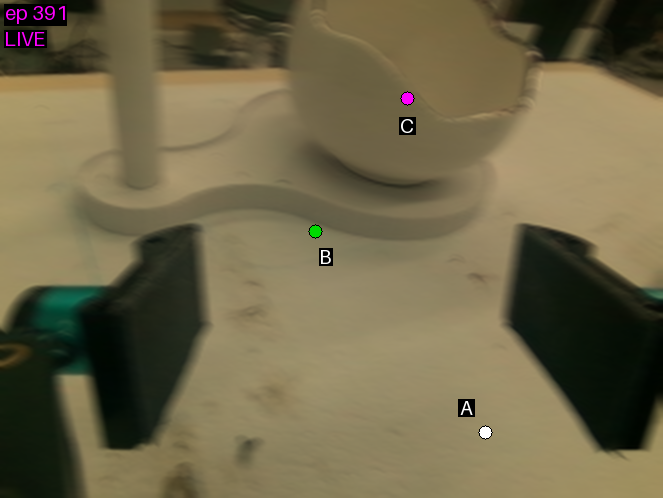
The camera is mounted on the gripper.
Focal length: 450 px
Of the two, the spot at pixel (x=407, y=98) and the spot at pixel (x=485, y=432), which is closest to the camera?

the spot at pixel (x=485, y=432)

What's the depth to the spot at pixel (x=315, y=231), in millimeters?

about 237 millimeters

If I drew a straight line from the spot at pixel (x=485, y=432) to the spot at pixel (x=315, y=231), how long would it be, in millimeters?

about 123 millimeters

